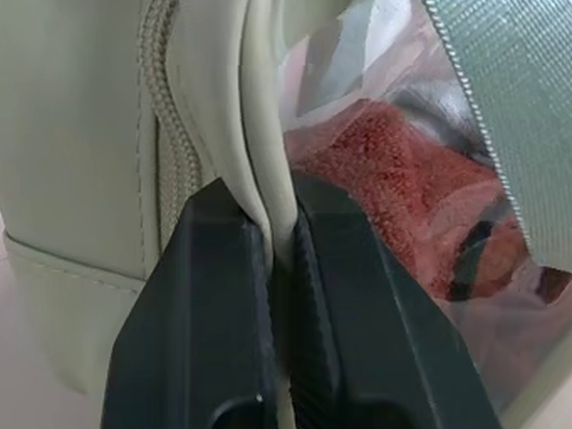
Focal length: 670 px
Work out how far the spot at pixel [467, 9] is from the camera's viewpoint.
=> 8.7 centimeters
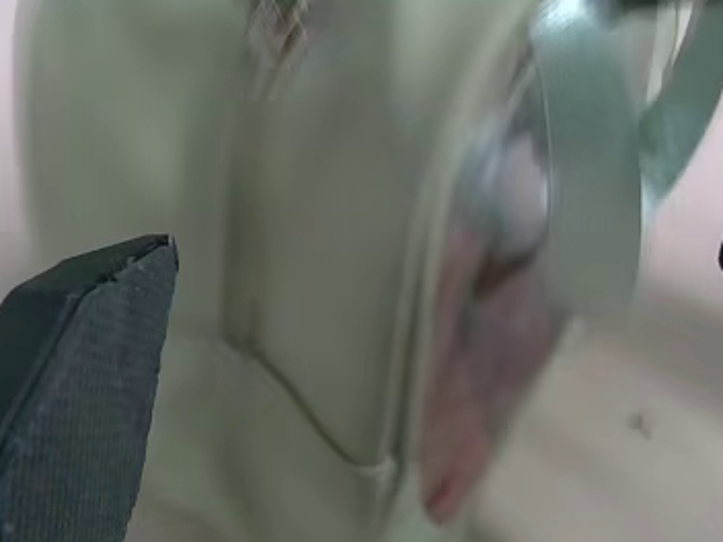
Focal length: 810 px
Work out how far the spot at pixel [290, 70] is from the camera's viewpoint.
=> 14.0 centimeters
